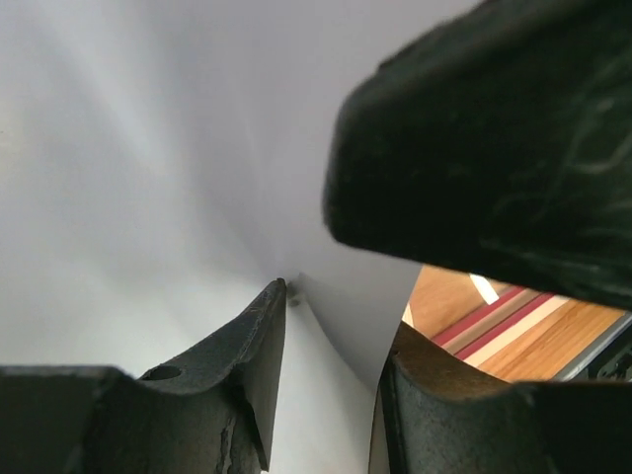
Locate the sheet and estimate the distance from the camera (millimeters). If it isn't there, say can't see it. <94, 148>, 125 mm
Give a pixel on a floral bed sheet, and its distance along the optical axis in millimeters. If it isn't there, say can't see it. can't see it
